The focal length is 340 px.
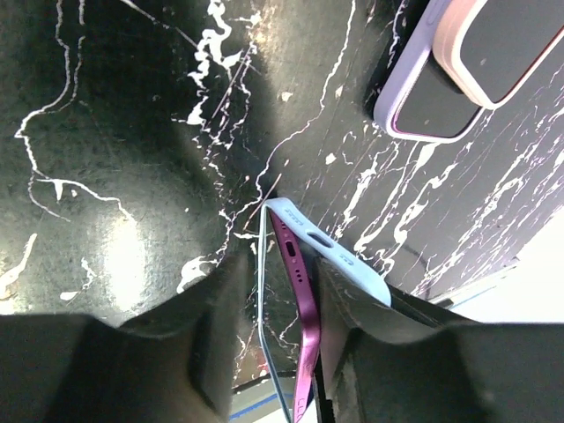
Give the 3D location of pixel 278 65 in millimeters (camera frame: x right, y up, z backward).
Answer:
(-2, 55, -126)

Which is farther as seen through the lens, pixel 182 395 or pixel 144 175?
pixel 144 175

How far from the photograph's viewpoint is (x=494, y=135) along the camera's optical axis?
248 millimetres

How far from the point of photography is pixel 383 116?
158 mm

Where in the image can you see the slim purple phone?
(300, 304)

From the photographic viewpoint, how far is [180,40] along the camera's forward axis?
0.104 meters

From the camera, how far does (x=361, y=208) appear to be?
0.222 metres

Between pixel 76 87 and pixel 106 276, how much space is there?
0.281 feet

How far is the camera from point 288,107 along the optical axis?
0.461 feet

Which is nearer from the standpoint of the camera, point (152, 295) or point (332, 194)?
point (152, 295)

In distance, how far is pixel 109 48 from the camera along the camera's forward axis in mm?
96

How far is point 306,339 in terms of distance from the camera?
4.75 inches

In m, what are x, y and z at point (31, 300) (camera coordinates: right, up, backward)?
(-0.104, -0.035, -0.140)

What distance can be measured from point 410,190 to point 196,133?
166 mm

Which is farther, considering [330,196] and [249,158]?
[330,196]

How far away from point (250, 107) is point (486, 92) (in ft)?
0.363

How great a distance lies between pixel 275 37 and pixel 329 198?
0.326ft

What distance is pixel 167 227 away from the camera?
15.1cm
